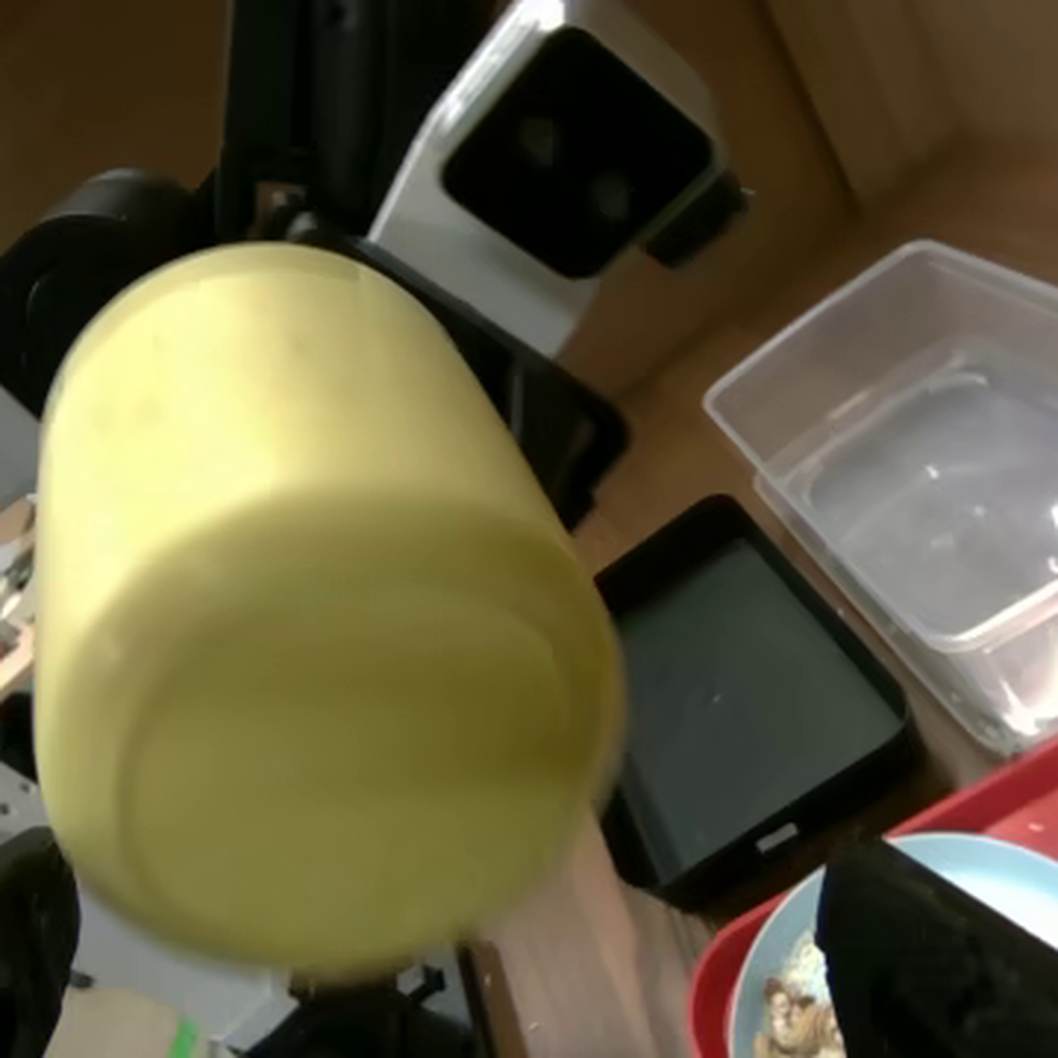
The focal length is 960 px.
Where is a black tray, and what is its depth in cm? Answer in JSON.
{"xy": [774, 745], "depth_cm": 56.9}
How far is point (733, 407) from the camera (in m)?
0.686
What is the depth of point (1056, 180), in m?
0.760
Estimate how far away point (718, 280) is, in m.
0.936
